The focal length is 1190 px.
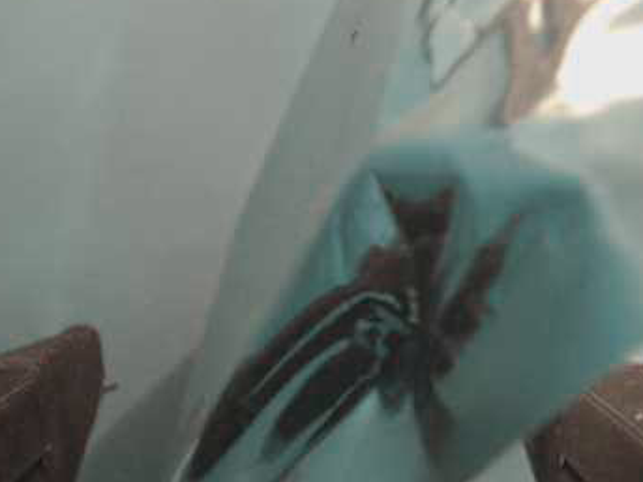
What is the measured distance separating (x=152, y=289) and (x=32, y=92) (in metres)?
0.05

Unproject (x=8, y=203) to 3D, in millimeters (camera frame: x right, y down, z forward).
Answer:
(-55, -7, 210)

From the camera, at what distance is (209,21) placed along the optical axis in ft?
0.82

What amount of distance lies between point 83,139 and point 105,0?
39 mm

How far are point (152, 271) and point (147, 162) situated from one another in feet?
0.08

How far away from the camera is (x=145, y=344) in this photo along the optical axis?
19.9 cm

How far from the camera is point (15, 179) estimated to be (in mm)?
214

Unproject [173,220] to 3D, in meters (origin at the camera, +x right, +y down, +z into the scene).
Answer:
(-0.027, -0.004, 0.216)

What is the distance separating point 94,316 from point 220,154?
0.147 ft

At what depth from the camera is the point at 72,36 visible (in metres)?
0.24

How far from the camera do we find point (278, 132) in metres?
0.23

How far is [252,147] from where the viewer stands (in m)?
0.23

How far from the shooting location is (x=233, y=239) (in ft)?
0.71

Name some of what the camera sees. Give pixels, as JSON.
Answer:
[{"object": "bag", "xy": [407, 325]}]

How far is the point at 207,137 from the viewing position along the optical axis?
0.23 metres
